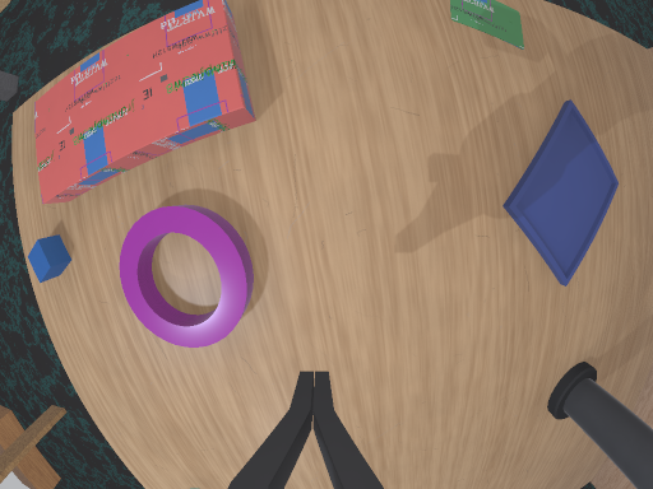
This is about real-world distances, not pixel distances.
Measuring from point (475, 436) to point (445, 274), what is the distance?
23.4 centimetres

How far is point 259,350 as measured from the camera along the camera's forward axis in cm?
23.6

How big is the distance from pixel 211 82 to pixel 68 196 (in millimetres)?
178

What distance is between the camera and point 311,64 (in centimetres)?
19.7

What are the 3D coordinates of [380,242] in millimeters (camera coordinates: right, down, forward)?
(43, -2, 223)

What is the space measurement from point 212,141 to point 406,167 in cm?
15.4

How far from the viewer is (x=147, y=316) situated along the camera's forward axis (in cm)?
20.3

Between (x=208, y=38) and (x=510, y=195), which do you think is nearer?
(x=208, y=38)

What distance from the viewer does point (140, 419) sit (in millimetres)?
252

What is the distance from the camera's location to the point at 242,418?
0.821 feet

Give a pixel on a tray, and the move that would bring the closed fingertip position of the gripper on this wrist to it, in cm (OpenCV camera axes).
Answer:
(564, 194), offset (24.6, -11.6, 9.1)

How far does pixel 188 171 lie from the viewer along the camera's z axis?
20.8 centimetres

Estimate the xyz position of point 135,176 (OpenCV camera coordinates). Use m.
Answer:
(-0.165, -0.059, 0.206)

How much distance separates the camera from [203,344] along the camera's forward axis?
0.683 feet

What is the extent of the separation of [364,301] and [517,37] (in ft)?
1.00

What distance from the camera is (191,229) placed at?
7.57 inches

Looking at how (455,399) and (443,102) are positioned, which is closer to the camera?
(443,102)

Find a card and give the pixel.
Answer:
(490, 19)

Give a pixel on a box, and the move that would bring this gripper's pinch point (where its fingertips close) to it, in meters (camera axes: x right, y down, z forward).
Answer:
(142, 99), offset (-0.128, -0.170, 0.033)

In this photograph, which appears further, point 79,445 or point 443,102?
point 79,445

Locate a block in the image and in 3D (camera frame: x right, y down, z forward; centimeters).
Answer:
(49, 257), at (-26.9, 1.3, 18.6)
